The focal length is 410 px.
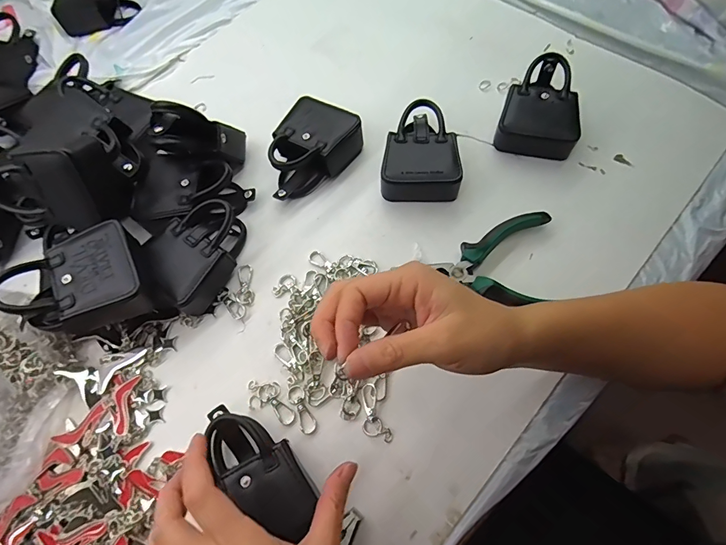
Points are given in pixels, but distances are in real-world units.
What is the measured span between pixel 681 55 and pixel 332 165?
41.5cm

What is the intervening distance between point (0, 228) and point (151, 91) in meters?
0.22

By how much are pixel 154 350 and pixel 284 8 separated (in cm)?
46.7

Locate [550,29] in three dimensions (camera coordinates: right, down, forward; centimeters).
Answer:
(22.5, -29.2, 49.1)

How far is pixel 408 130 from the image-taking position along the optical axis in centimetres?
40.8

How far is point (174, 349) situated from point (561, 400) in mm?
331

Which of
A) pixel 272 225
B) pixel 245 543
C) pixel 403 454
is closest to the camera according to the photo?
pixel 245 543

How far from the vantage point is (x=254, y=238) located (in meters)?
0.40

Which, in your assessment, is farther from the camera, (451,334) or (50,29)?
(50,29)

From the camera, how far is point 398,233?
0.40m

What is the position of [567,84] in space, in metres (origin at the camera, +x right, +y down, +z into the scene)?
(0.203, -0.187, 0.405)

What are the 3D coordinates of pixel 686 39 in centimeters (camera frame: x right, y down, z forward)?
(37.9, -27.3, 47.8)

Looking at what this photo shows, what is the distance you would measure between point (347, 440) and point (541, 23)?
0.52m

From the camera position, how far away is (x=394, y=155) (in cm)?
39.6

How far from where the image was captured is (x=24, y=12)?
555 mm

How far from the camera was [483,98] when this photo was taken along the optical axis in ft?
1.53

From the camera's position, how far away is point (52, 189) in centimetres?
33.7

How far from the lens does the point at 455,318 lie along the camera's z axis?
230mm

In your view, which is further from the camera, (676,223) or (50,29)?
(50,29)

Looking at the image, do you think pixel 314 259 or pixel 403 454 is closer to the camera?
pixel 403 454

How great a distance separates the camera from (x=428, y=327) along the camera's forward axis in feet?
0.74

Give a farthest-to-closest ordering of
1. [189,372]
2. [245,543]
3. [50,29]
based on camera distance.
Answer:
1. [50,29]
2. [189,372]
3. [245,543]

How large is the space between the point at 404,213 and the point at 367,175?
0.188ft
